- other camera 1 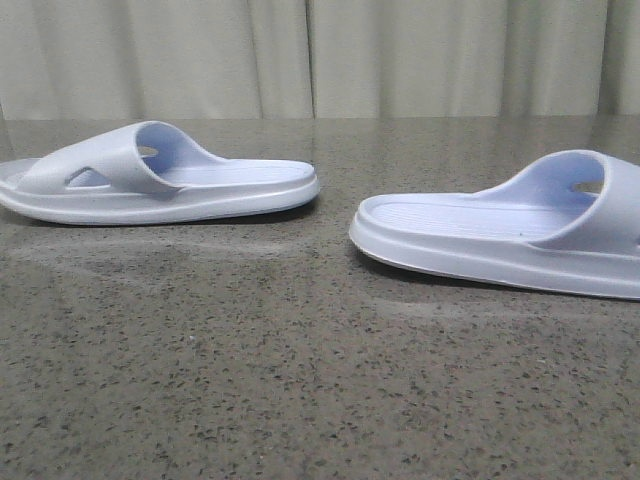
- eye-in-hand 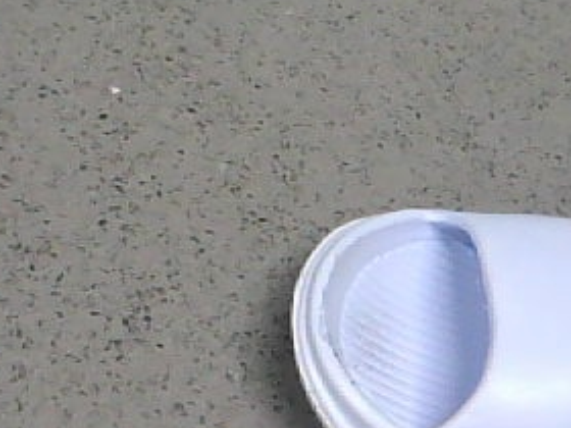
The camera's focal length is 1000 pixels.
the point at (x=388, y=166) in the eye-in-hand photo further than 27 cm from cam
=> Yes
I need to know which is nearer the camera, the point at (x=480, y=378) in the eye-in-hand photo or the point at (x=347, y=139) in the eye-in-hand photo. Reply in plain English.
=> That's the point at (x=480, y=378) in the eye-in-hand photo.
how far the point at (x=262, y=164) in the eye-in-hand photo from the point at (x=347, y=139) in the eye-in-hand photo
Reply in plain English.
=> About 3.6 cm, straight-line.
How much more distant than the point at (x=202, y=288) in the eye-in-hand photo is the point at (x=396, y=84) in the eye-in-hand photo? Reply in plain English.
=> The point at (x=396, y=84) in the eye-in-hand photo is 8.3 cm farther back.
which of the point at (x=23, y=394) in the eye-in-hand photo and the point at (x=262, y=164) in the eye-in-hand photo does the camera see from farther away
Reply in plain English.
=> The point at (x=262, y=164) in the eye-in-hand photo is the more distant one.
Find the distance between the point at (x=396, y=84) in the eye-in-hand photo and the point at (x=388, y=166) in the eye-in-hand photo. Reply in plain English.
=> Straight line: 4.3 cm.
